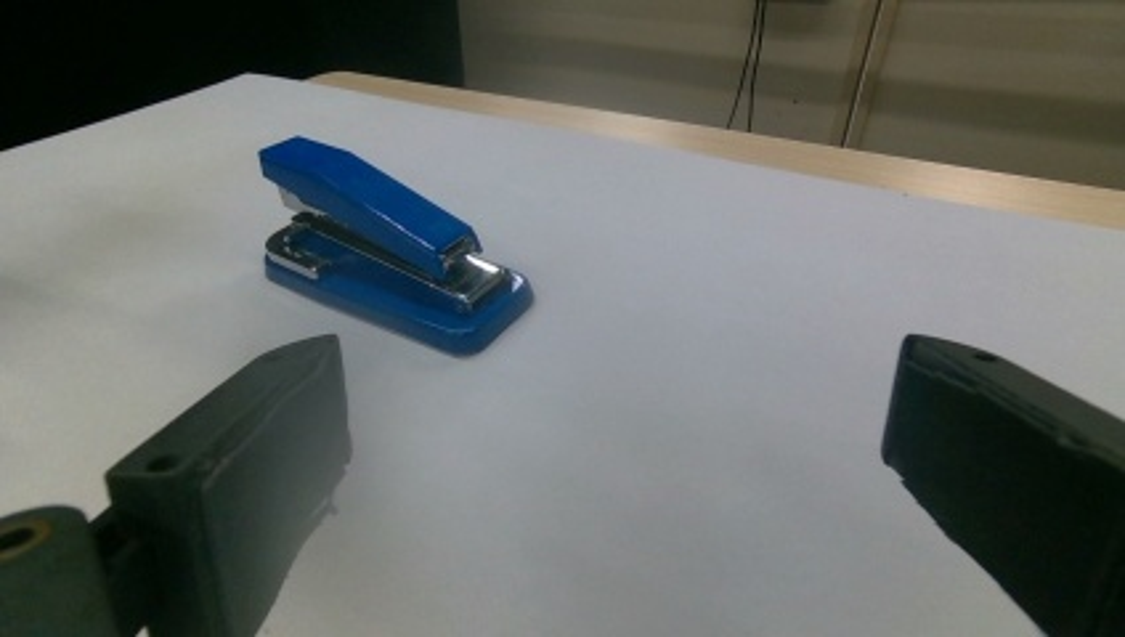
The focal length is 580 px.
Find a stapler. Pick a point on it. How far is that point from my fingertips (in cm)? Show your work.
Where the fingertips would meet: at (607, 351), depth: about 11.2 cm
Stapler: at (372, 250), depth: about 24.7 cm
Ahead = object depth - fingertip depth = 24.7 - 11.2 = 13.5 cm
Right of the fingertips: about -9.0 cm
Down from the fingertips: about -3.5 cm
Distance = sqrt(ahead^2 + right^2 + down^2) = sqrt(13.5^2 + (-9.0)^2 + (-3.5)^2) = 16.6 cm
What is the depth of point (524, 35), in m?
1.545
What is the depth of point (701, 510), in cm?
16.8
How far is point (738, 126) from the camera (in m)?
1.417
